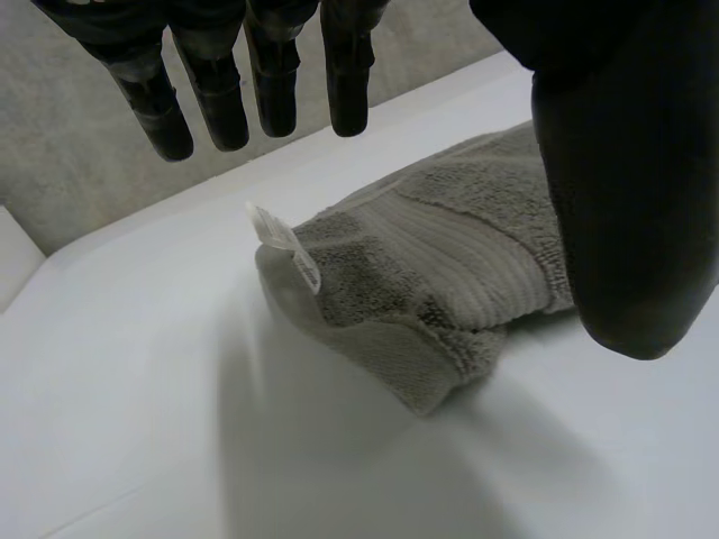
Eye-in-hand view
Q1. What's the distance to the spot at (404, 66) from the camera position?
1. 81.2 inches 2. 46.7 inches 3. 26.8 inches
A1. 3.

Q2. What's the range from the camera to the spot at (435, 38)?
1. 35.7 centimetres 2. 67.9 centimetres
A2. 2.

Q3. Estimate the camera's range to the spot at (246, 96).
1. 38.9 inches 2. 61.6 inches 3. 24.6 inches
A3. 3.

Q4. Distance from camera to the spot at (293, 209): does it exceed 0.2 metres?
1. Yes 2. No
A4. 1.

